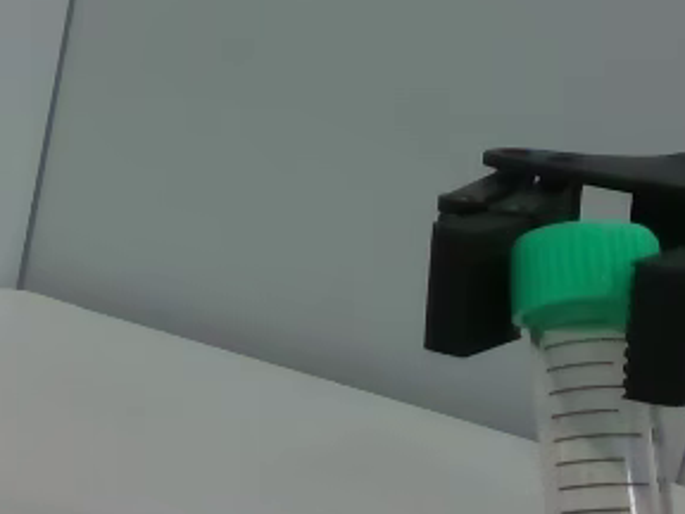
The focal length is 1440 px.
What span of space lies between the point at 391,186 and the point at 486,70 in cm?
8.3

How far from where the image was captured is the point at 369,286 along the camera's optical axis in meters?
0.813

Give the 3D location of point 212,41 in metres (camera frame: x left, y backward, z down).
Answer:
(0.072, -0.796, -0.120)

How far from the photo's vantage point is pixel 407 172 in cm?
79.3

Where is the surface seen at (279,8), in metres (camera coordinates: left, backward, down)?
(0.034, -0.784, -0.136)

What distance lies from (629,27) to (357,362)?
0.782 feet

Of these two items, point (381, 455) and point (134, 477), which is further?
point (381, 455)

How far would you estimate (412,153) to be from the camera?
790mm

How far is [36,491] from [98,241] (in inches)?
9.96

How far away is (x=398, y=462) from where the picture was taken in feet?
2.387

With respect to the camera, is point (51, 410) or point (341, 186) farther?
point (341, 186)

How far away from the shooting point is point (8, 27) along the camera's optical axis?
733 millimetres

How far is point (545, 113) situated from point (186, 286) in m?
0.227

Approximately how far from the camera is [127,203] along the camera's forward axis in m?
0.828

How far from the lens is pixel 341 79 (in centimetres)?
78.7

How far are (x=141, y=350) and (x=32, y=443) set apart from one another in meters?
0.144

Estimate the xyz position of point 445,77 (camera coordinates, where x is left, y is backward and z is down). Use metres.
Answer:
(-0.056, -0.776, -0.097)

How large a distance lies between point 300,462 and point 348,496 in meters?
0.033

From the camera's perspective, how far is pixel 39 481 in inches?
24.21

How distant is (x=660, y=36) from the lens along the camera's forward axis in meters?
0.752
